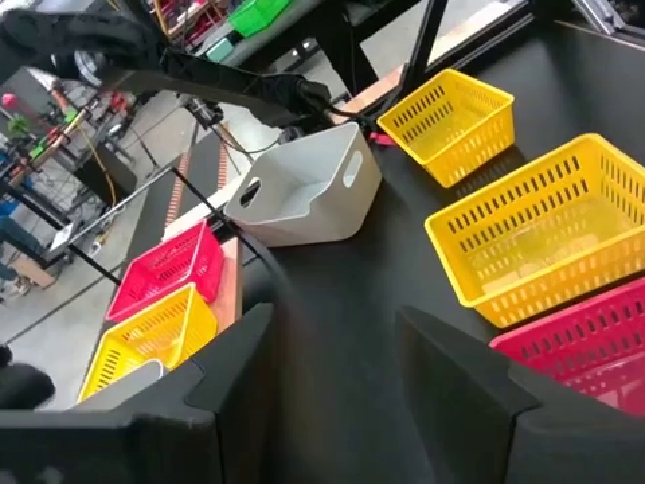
Question: how far to the pink basket at column 629, row 347 from gripper tips in each direction
Answer in millimeters.
Answer: Right 202 millimeters, then down 99 millimeters, then forward 141 millimeters.

